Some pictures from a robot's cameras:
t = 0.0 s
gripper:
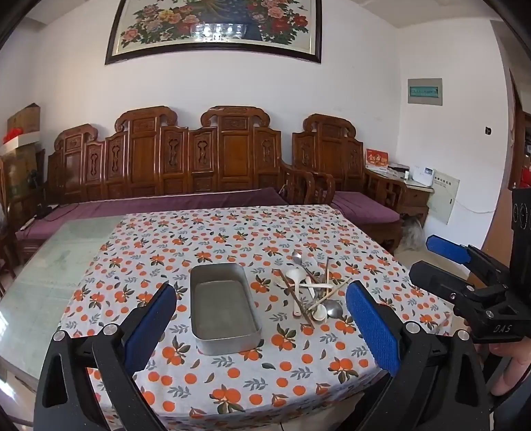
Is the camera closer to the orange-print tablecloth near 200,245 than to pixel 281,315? No
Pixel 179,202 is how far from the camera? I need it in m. Around 1.29 m
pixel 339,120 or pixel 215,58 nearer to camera Pixel 215,58
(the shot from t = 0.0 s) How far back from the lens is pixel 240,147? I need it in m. Around 1.52 m
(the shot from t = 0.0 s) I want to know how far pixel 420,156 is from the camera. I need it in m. Around 1.62 m
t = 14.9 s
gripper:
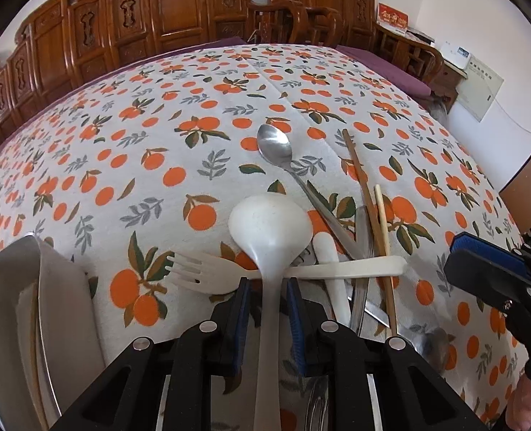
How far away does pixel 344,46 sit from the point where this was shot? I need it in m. Around 0.93 m
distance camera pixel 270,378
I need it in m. Around 0.10 m
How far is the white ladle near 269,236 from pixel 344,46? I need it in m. Around 1.34 m
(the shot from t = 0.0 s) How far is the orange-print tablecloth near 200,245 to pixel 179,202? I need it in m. Around 0.76 m
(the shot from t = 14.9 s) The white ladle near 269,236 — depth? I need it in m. Around 0.12 m
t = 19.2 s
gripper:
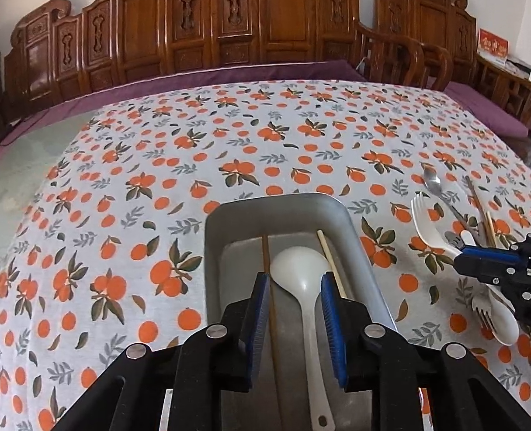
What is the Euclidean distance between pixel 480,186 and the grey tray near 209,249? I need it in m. Around 0.41 m
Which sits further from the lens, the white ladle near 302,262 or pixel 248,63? Pixel 248,63
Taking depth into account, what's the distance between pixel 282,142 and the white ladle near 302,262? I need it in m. Around 0.23 m
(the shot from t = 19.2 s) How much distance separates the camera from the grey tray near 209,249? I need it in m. Around 0.22 m
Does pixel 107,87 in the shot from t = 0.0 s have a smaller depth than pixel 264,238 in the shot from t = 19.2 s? No
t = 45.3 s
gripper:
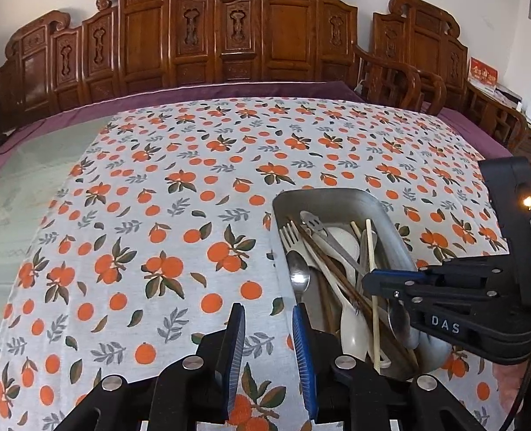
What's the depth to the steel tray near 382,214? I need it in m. Around 0.28 m
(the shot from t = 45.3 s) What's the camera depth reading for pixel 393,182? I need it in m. Around 0.41 m
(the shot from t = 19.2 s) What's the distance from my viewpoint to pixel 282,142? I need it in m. Around 0.40 m
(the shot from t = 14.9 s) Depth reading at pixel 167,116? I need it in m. Around 0.23 m
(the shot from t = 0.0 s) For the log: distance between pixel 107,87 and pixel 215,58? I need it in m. Around 0.93 m
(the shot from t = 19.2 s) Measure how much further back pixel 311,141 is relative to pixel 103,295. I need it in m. Around 0.17 m
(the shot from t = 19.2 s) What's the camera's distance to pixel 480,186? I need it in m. Around 0.33 m
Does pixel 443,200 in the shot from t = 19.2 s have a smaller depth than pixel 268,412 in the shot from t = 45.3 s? No
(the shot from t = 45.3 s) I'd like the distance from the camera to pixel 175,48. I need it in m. Around 1.07 m
